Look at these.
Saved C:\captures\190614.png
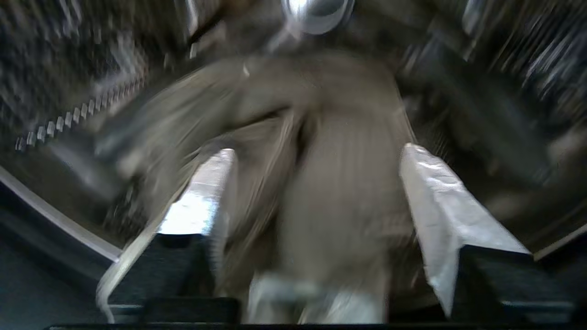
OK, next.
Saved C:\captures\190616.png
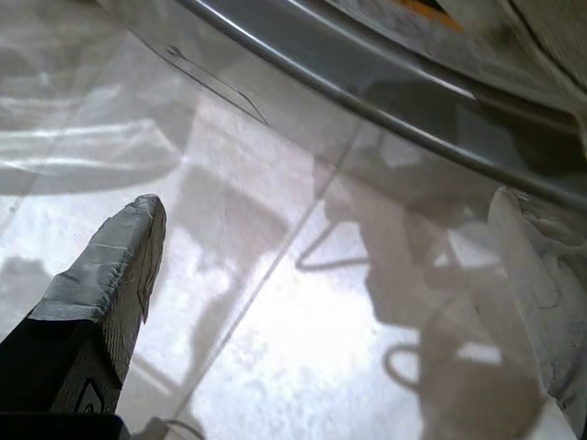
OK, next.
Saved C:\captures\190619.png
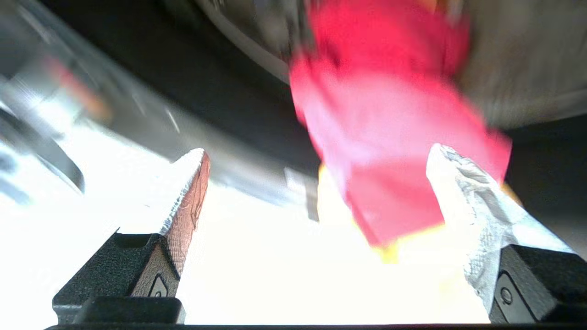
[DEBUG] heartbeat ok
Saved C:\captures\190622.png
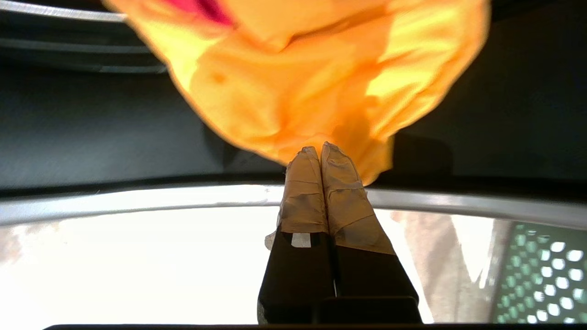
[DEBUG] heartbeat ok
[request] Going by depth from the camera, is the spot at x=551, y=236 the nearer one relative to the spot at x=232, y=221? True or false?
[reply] True
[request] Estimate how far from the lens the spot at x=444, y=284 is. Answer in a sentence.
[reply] That's 21.6 inches.
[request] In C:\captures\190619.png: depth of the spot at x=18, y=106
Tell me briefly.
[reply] Roughly 8.8 inches.
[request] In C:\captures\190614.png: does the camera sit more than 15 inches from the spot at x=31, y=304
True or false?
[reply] False
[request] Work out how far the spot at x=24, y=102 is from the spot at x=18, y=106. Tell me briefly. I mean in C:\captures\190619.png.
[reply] Somewhere around 0.2 inches.
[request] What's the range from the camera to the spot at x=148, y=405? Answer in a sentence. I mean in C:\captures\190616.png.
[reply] I'd estimate 21.3 inches.
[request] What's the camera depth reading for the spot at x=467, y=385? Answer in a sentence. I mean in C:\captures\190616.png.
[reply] It's 19.6 inches away.
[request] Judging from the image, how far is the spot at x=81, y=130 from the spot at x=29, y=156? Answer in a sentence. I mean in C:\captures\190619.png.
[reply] I'd say 1.9 inches.
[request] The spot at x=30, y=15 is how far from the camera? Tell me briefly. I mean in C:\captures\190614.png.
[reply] Estimated at 10.1 inches.
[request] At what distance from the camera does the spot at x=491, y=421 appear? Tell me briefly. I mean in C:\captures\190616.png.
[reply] 19.4 inches, roughly.
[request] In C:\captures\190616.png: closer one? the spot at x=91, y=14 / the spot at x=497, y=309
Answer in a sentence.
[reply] I'd say the spot at x=497, y=309.
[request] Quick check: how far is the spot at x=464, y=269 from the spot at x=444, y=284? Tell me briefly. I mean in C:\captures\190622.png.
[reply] ~1.8 inches
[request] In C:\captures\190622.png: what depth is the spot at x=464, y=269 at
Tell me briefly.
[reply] Maybe 21.3 inches.
